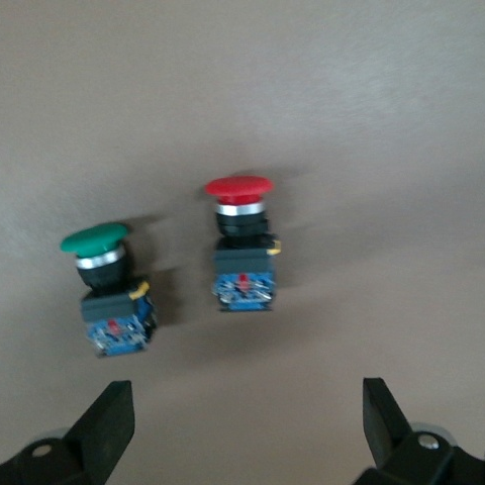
Wedging a spacer between the green-capped button @ [93, 241] and the red cap @ [244, 189], should it be placed just right or left of the green-capped button @ [93, 241] in the image?
A) right
B) left
Answer:
A) right
Should someone behind the camera, looking the same way, grab the green-capped button @ [93, 241] with their right or left hand to avoid reaching across their body?
A) right
B) left
Answer:
B) left
